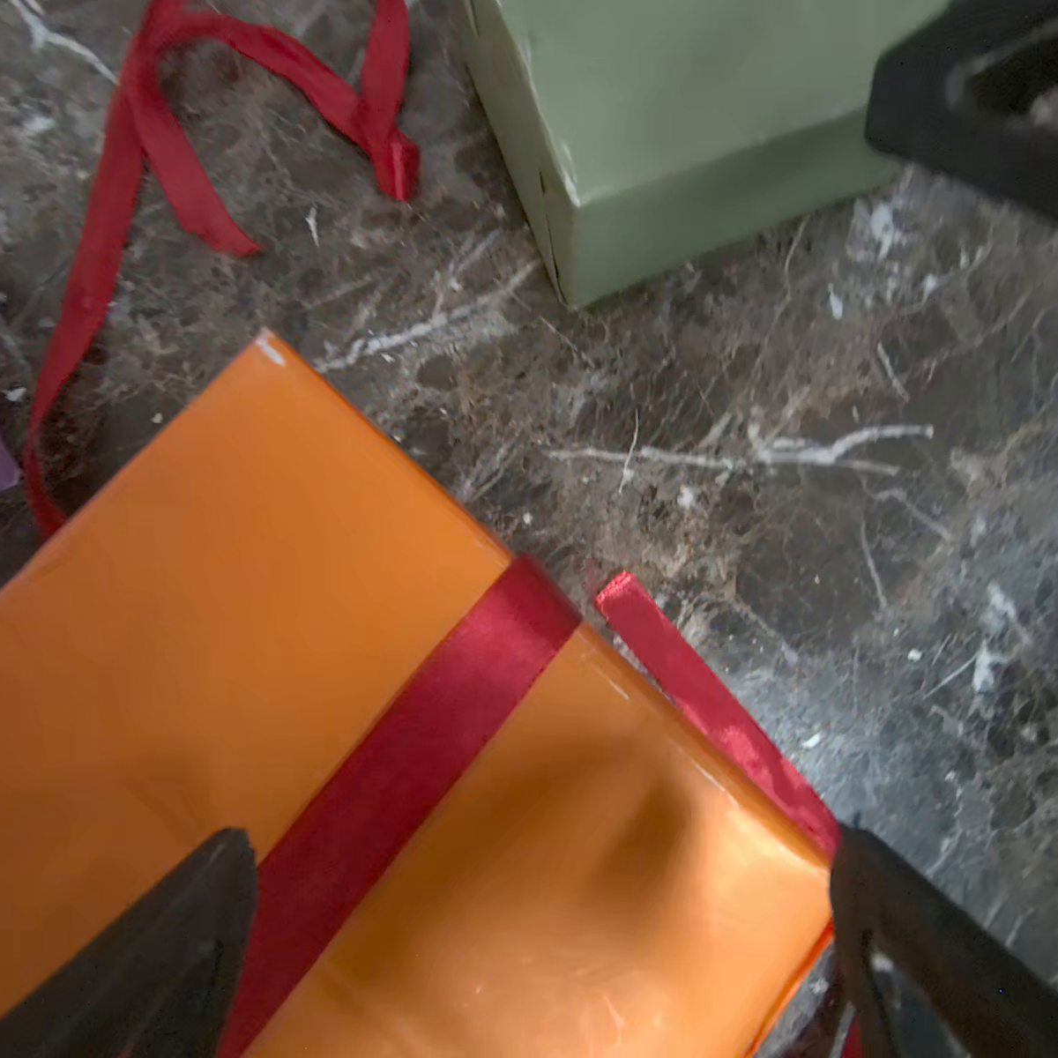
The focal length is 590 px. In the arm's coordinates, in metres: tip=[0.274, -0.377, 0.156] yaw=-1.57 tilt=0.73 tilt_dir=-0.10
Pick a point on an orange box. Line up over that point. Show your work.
Orange box: pixel (599, 909)
Where the gripper would land: (531, 828)
Offset right in the image ~ 0.014 m
Offset up in the image ~ -0.015 m
Image right, in the arm's axes = (cos(yaw), sin(yaw)) = (cos(-1.57), sin(-1.57)) = (0.001, -1.000)
Image up, in the arm's axes = (-sin(yaw), cos(yaw)) = (1.000, 0.001)
Move = offset right * image right + offset up * image up = 0.014 * (0.001, -1.000) + (-0.015) * (1.000, 0.001) = (-0.015, -0.014) m
Target = tip + move = (0.274, -0.377) + (-0.015, -0.014) = (0.259, -0.391) m
Distance to move = sqrt((-0.015)**2 + (-0.014)**2) = 0.021 m
Already lined up (within 0.02 m)? 0.021 >= 0.02, so no
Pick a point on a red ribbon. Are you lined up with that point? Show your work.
Red ribbon: pixel (146, 134)
Where the gripper would land: (531, 828)
Offset right in the image ~ -0.163 m
Offset up in the image ~ 0.249 m
Image right, in the arm's axes = (cos(yaw), sin(yaw)) = (cos(-1.57), sin(-1.57)) = (0.001, -1.000)
Image up, in the arm's axes = (-sin(yaw), cos(yaw)) = (1.000, 0.001)
Move = offset right * image right + offset up * image up = -0.163 * (0.001, -1.000) + 0.249 * (1.000, 0.001) = (0.249, 0.163) m
Target = tip + move = (0.274, -0.377) + (0.249, 0.163) = (0.523, -0.214) m
Distance to move = sqrt(0.249**2 + 0.163**2) = 0.298 m
Lined up (within 0.02 m)? 0.298 >= 0.02, so no
